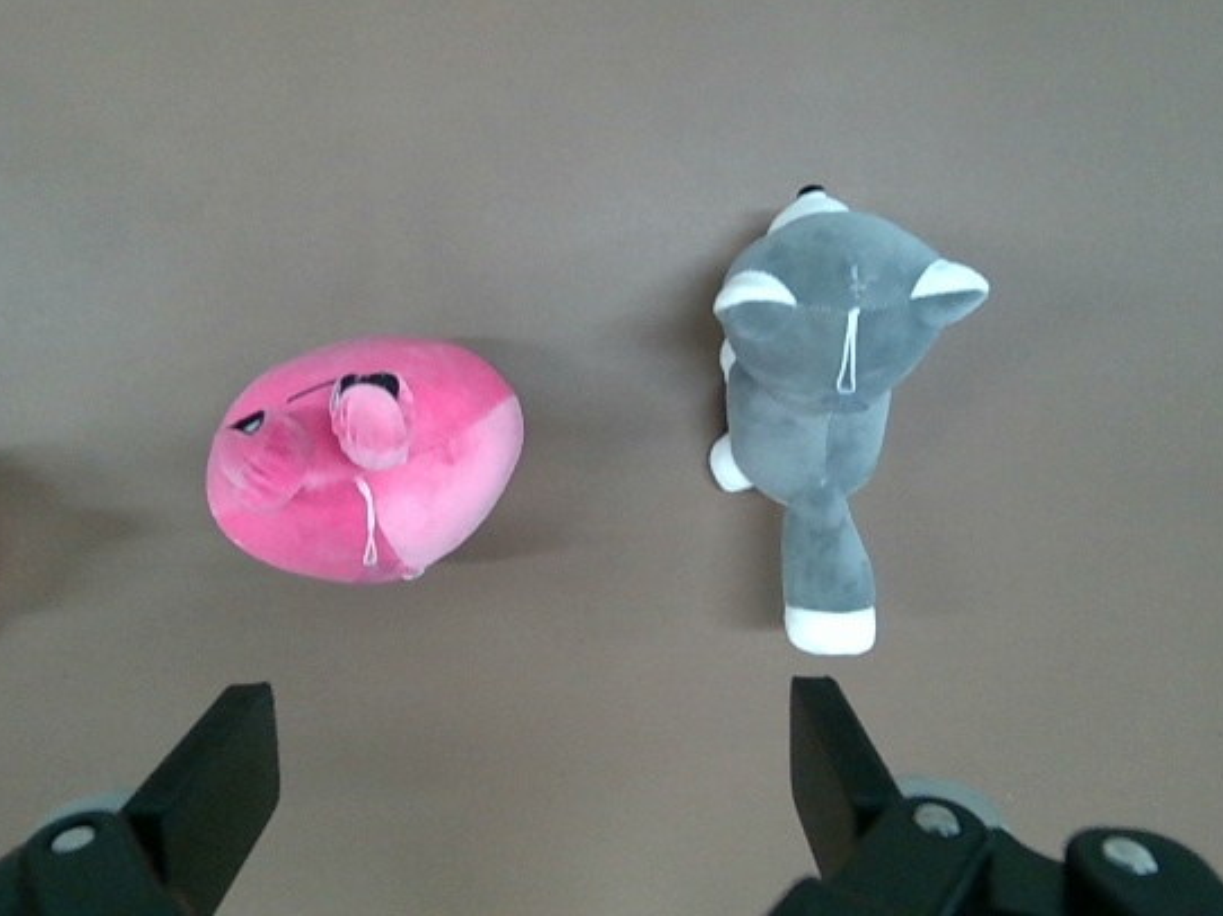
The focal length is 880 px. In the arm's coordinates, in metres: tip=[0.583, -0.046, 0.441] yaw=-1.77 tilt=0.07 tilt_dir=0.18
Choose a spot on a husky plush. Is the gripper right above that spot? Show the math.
Husky plush: pixel (829, 307)
Spot straight below the gripper: (587, 430)
Offset right in the picture ≈ 0.128 m
Offset up in the picture ≈ 0.079 m
Picture right, in the arm's axes = (cos(yaw), sin(yaw)) = (cos(-1.77), sin(-1.77)) = (-0.198, -0.980)
Picture up, in the arm's axes = (-sin(yaw), cos(yaw)) = (0.980, -0.198)
Move = offset right × picture right + offset up × picture up = 0.128 × (-0.198, -0.980) + 0.079 × (0.980, -0.198) = (0.052, -0.141) m
Goal = tip + move = (0.583, -0.046) + (0.052, -0.141) = (0.635, -0.187) m
Distance to move = √(0.052² + (-0.141)²) = 0.150 m
Lined up (within 0.02 m)? 0.150 ≥ 0.02, so no
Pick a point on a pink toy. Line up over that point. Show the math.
Pink toy: pixel (368, 452)
Spot straight below the gripper: (587, 430)
Offset right in the picture ≈ -0.103 m
Offset up in the picture ≈ 0.011 m (measured parallel to the ground, though from here the point appears below the landing spot)
Picture right, in the arm's axes = (cos(yaw), sin(yaw)) = (cos(-1.77), sin(-1.77)) = (-0.198, -0.980)
Picture up, in the arm's axes = (-sin(yaw), cos(yaw)) = (0.980, -0.198)
Move = offset right × picture right + offset up × picture up = -0.103 × (-0.198, -0.980) + 0.011 × (0.980, -0.198) = (0.031, 0.099) m
Goal = tip + move = (0.583, -0.046) + (0.031, 0.099) = (0.614, 0.053) m
Distance to move = √(0.031² + 0.099²) = 0.104 m
Already lined up (within 0.02 m)? 0.104 ≥ 0.02, so no
